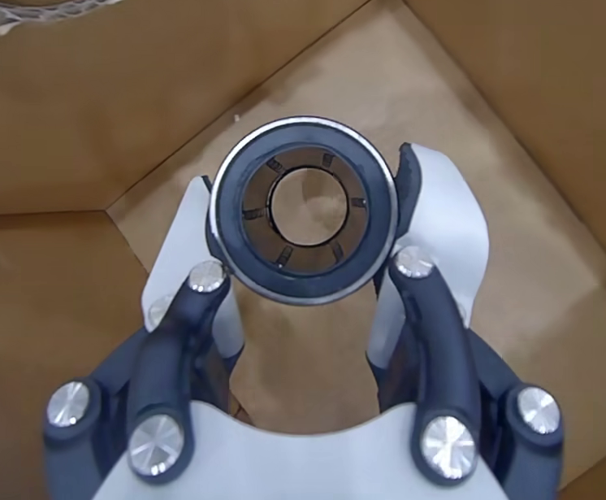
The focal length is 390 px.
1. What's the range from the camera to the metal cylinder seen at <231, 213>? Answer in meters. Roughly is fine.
About 0.10 m.
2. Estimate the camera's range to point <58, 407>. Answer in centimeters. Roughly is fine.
It's about 8 cm away.
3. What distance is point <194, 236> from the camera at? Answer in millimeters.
Depth: 103 mm.
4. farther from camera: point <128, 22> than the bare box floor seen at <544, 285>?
nope
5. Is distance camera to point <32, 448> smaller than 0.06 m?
nope
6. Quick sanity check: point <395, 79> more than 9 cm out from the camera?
yep
